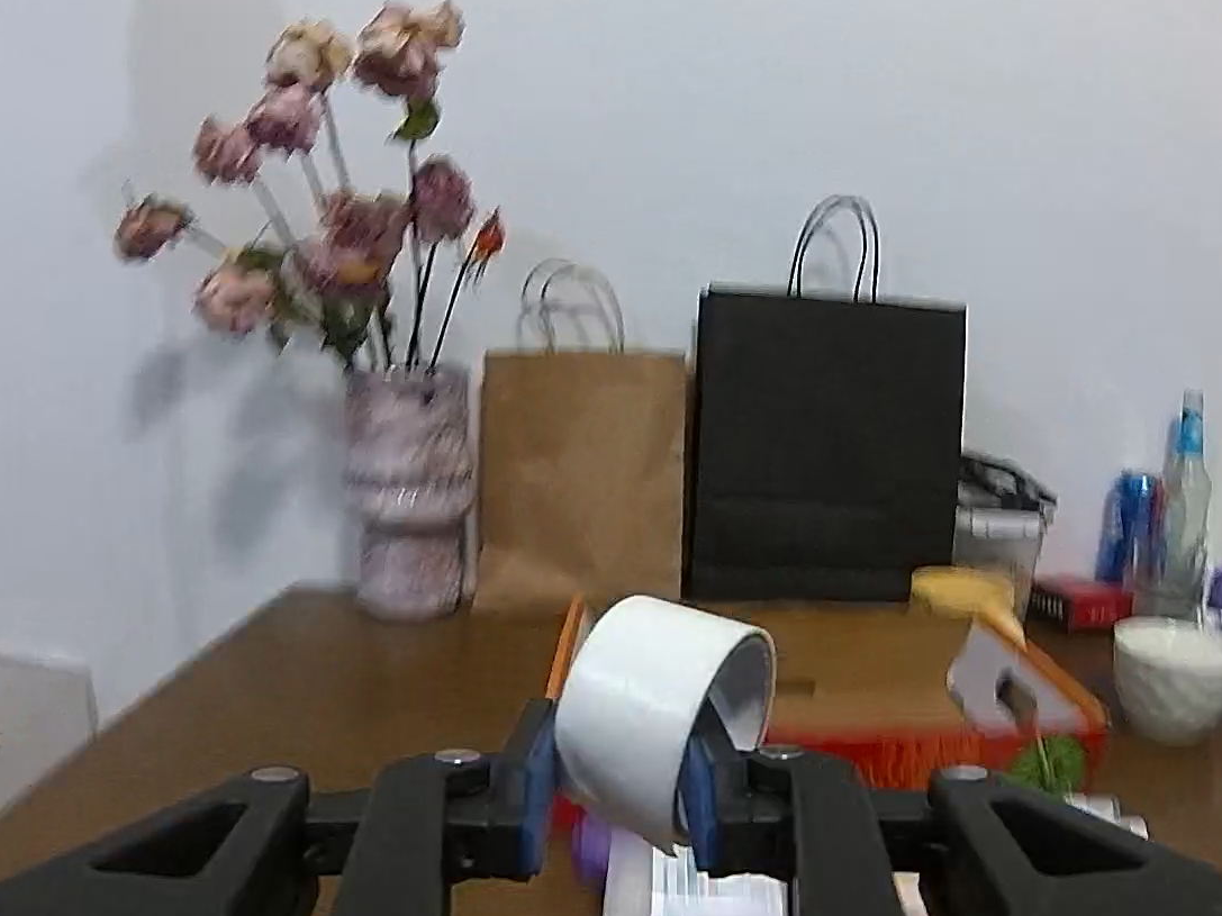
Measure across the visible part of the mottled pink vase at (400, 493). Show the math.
Physical size ≈ 12.3 cm
Opposite edges: (349, 494), (473, 492)
Size in pixels = √((473 - 349)² + (494 - 492)²) = 124 px
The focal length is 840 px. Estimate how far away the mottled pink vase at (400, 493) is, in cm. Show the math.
Distance = focal length × physical size / size in pixels = 840 × 12.3 / 124 = 83.3 cm
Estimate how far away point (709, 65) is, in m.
0.808
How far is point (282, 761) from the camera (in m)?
0.503
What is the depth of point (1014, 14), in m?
0.775
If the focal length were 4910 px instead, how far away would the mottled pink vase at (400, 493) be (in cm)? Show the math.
Distance = focal length × physical size / size in pixels = 4910 × 12.3 / 124 = 487.0 cm
